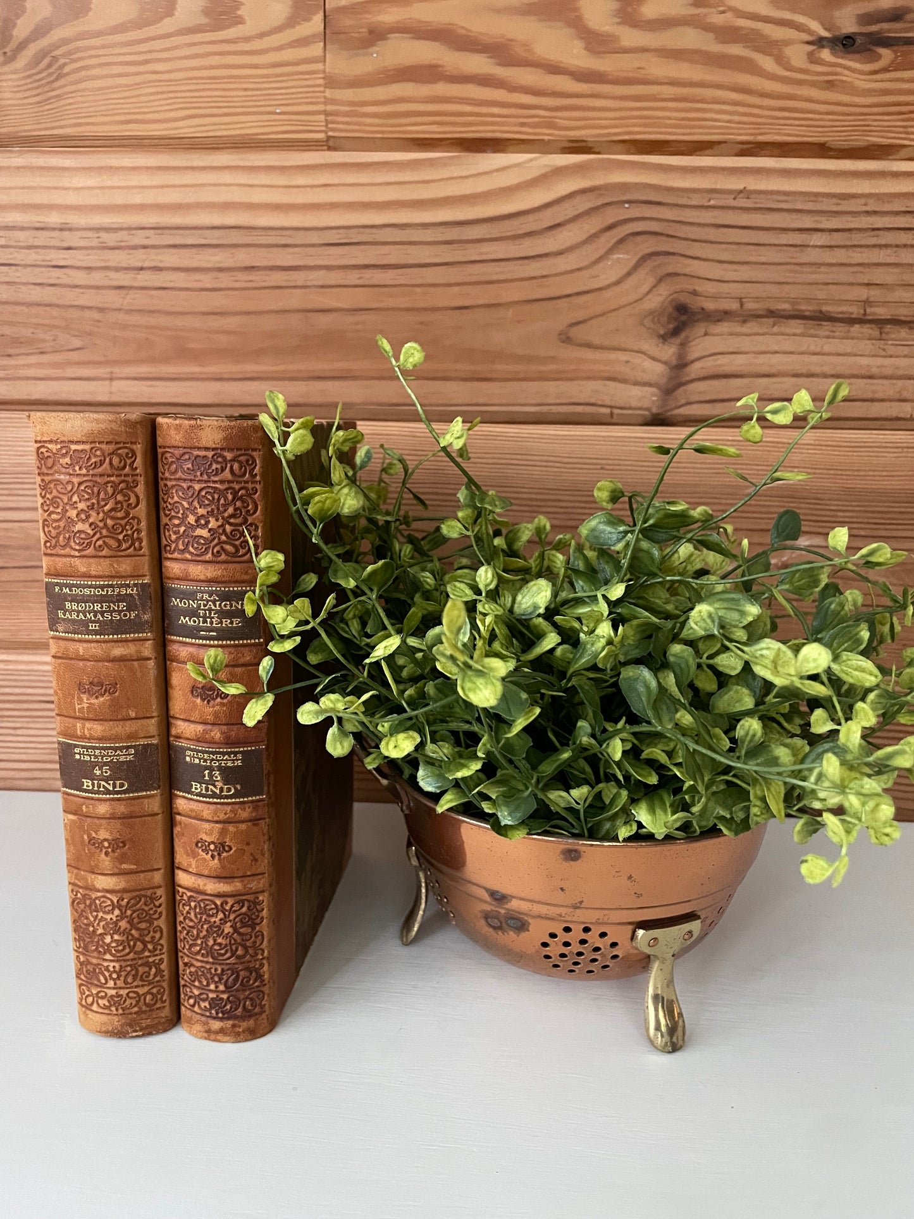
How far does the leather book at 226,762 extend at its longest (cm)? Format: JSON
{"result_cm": 19.5}
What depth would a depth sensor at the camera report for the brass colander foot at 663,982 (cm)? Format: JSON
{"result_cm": 36.2}
